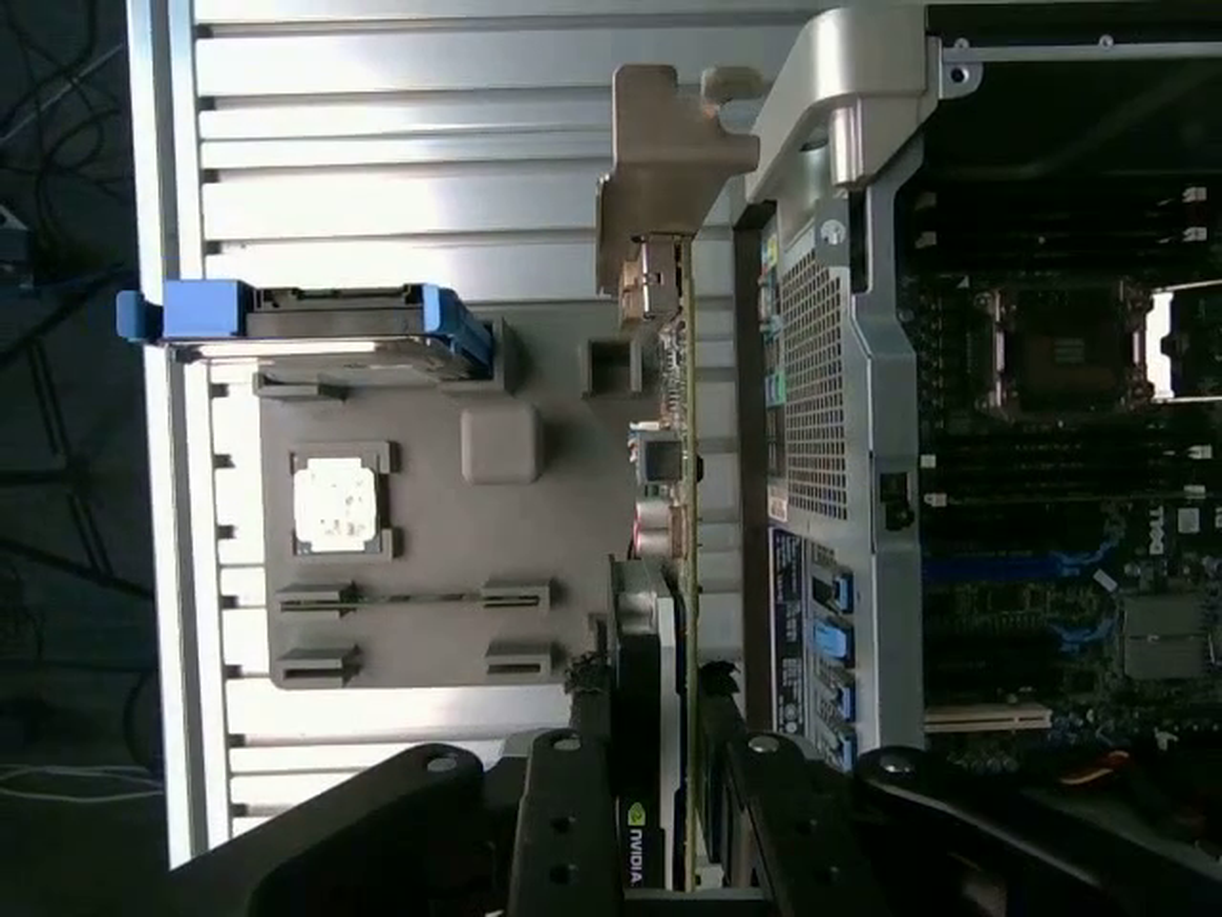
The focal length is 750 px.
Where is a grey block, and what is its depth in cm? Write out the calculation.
Location: (503, 434)
Edges: (501, 402), (501, 482)
Span in the image = 482 - 402 = 80 px
True span ≈ 2.9 cm
Depth = focal length · true span / span in the image = 750 · 2.9 / 80 = 27.2 cm
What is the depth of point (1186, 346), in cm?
40.8
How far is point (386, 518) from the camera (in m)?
0.409
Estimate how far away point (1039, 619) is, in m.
0.409
